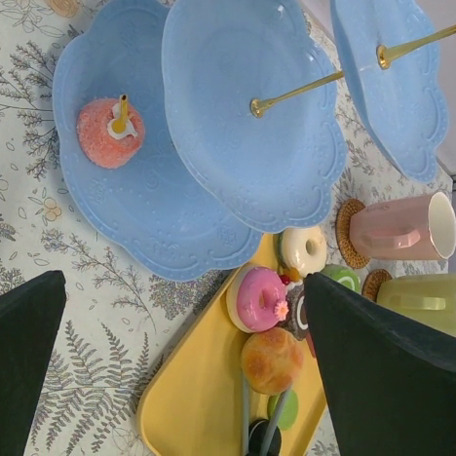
Using the yellow tray at (190,401) as the anchor, say whether the green cookie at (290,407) is right or left of it in the image.
Right
To end up at the orange bun, should the yellow tray at (190,401) be nudged left or right?
Right
Camera directions only: what left/right, up/down and forward/back move takes the green cookie at (290,407) to the pink doughnut at (256,294)?
Left 2in / up 5in / back 2in
Assess: is the orange bun narrow enough for a finger spread of 1.9in?
Nope
For moving the pink doughnut to the yellow tray at (190,401), state the direction in the image: up or down.
Down
